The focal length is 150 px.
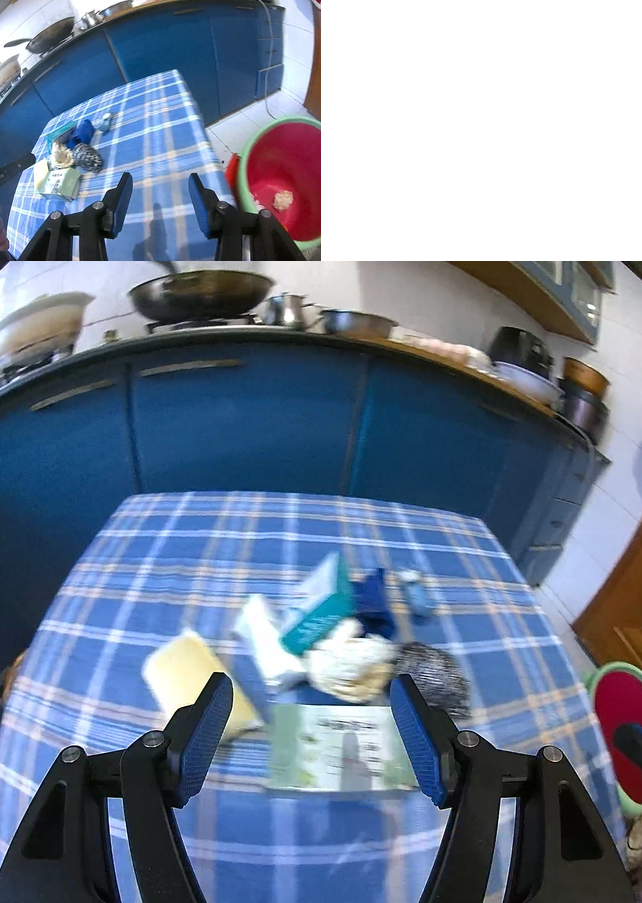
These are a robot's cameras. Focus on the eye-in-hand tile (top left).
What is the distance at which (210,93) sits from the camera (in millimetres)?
822

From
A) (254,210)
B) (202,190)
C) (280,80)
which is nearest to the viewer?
(202,190)

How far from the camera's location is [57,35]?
20.38 inches

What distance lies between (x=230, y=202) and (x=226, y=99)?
2.868 feet

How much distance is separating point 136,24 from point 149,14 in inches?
2.81

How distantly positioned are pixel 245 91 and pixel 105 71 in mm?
894

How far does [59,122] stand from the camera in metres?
0.47

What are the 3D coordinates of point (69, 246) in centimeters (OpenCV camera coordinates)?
(-4.8, 5.9, 5.0)

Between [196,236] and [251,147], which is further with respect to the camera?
[251,147]

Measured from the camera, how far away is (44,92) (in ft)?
1.64

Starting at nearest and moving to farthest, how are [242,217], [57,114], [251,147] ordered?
[242,217] < [251,147] < [57,114]

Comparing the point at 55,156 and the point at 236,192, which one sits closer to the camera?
the point at 236,192

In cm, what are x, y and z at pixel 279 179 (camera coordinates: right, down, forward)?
(35.1, 14.0, 32.2)

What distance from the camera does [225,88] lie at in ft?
2.75

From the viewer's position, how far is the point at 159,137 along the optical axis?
253 mm

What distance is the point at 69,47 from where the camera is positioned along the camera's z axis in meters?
0.45

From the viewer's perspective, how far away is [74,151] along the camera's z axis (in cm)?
24.1

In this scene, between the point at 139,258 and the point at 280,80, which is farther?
the point at 280,80

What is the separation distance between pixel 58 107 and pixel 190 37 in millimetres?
685

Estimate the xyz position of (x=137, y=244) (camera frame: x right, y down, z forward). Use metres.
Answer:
(-0.027, 0.132, 0.138)

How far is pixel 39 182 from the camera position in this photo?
0.799 feet

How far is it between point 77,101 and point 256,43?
107.8 centimetres

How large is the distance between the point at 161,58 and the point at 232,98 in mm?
564
